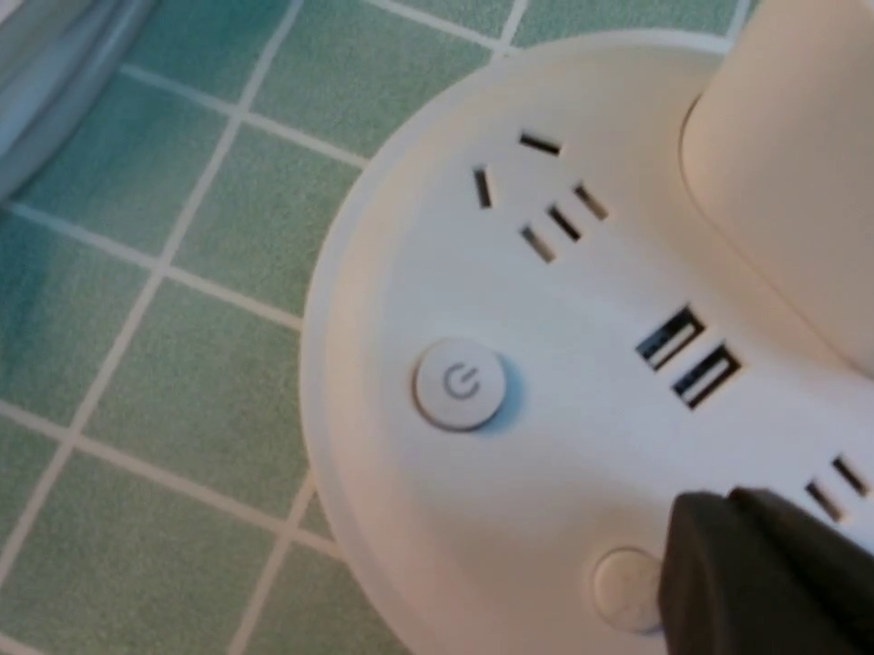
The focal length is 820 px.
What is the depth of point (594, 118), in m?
0.148
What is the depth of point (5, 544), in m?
0.157
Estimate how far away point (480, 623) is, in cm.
12.9
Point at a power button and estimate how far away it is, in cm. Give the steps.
Pixel: (461, 380)
Opposite edges: (413, 384), (505, 384)
Apparent size = 505 - 413 = 92 px
True size ≈ 1.5 cm
Depth = focal length · true size / apparent size = 820 · 1.5 / 92 = 13.4 cm
